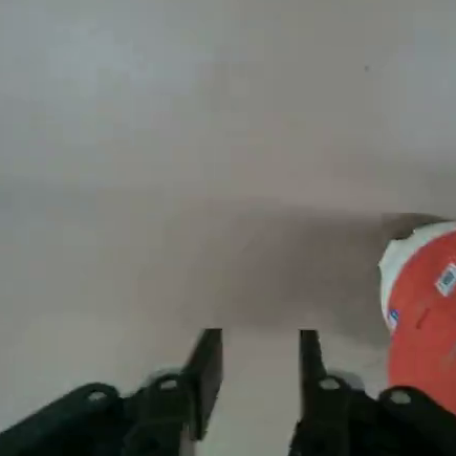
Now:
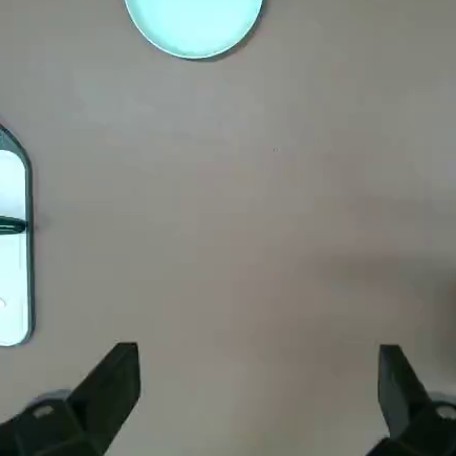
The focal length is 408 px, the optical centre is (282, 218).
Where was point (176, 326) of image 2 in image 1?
[17, 278]
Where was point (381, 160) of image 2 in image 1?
[240, 88]
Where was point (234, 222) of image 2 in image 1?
[72, 159]
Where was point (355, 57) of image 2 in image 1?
out of view
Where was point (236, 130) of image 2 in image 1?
[64, 46]
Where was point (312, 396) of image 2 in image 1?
[176, 355]
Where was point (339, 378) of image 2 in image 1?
hidden
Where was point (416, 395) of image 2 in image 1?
on the gripper
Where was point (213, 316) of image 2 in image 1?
[58, 267]
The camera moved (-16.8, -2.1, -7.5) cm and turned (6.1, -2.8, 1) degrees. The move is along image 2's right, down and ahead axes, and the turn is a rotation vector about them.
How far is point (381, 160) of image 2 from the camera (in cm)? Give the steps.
Same point in image 1: (240, 88)
Lens distortion: small
With the camera's turn undone = (240, 88) rotated by (-6.1, 2.8, -1) degrees = (259, 135)
Shift in x = 259 - 381 = -122 px
Pixels from centre = 259 - 282 = -23 px
Depth = (focal length * move right - pixels from centre * move ahead) / shift = (408 * (-16.8) - (-23) * (-7.5)) / (-122) = (-6854.4 - 172.5) / (-122) = -7026.9 / (-122) = 57.6 cm
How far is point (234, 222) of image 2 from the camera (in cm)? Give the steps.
Same point in image 1: (72, 159)
Lens distortion: small
With the camera's turn undone = (72, 159) rotated by (-6.1, 2.8, -1) degrees = (98, 207)
Shift in x = 98 - 234 = -136 px
Pixels from centre = 98 - 282 = -184 px
Depth = (focal length * move right - pixels from centre * move ahead) / shift = (408 * (-16.8) - (-184) * (-7.5)) / (-136) = (-6854.4 - 1380) / (-136) = -8234.4 / (-136) = 60.5 cm
